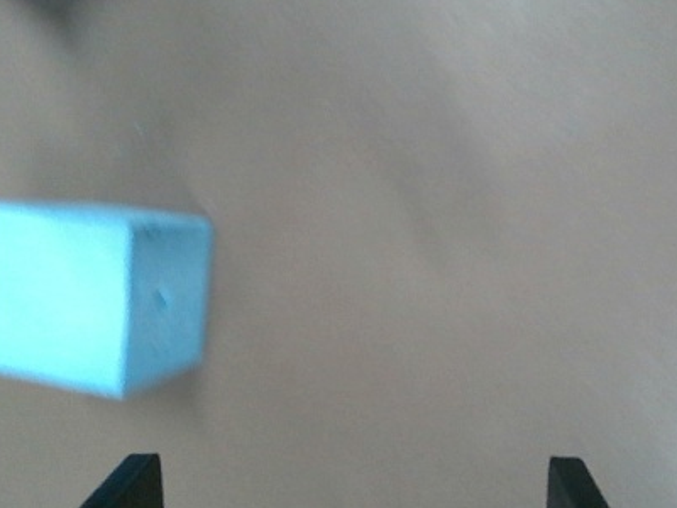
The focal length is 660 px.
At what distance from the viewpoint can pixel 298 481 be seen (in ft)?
0.953

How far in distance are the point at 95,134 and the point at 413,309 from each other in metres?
0.162

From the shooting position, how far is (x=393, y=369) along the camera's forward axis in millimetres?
275

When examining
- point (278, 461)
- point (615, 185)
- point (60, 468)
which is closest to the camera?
point (615, 185)

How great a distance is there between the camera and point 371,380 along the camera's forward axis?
0.913 feet

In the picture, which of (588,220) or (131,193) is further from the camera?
(131,193)

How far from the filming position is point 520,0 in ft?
0.820

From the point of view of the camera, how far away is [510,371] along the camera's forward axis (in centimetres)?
26.3

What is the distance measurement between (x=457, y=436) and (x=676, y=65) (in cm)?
17.0

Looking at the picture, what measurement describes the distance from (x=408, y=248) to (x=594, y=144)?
0.276ft

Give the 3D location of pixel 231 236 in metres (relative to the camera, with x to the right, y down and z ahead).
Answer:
(-0.046, -0.008, 0.289)

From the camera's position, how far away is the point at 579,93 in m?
0.247

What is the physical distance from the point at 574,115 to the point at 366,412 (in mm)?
149

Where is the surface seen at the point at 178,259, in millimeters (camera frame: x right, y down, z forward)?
(-63, 2, 267)

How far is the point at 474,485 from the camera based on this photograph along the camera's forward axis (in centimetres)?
27.0

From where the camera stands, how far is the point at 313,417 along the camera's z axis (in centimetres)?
28.6

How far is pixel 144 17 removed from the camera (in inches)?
11.48

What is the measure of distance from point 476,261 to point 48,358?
0.165 meters

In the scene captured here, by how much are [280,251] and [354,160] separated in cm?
5.1

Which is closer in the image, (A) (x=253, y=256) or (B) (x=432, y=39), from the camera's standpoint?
(B) (x=432, y=39)

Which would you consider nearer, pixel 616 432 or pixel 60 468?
pixel 616 432

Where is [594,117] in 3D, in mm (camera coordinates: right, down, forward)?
(99, -53, 246)

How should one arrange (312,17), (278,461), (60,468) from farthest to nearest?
(60,468) > (278,461) > (312,17)
